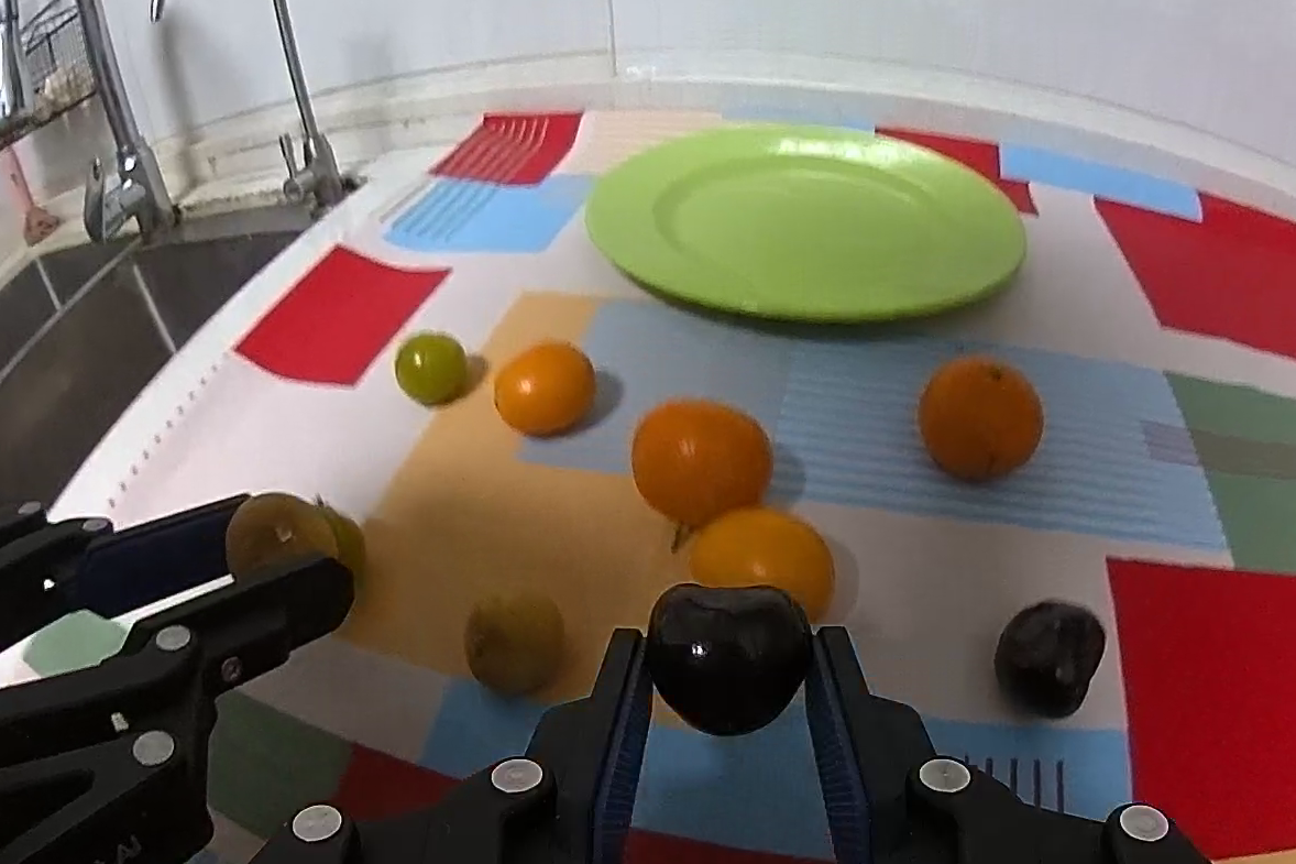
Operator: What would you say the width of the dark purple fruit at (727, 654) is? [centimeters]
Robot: The dark purple fruit at (727, 654) is roughly 2.8 centimeters across.
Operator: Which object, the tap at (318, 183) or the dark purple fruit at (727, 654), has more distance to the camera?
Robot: Checking the tap at (318, 183) against the dark purple fruit at (727, 654), the farther from the camera turns out to be the tap.
